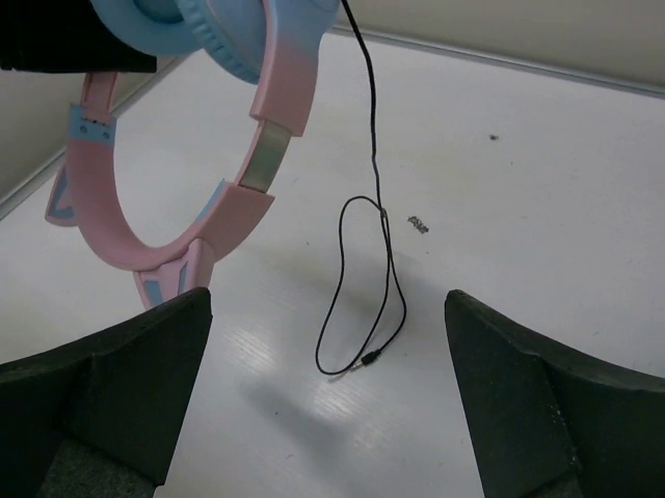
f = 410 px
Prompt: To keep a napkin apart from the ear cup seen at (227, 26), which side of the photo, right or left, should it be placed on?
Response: right

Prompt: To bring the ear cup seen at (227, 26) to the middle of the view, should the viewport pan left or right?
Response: left

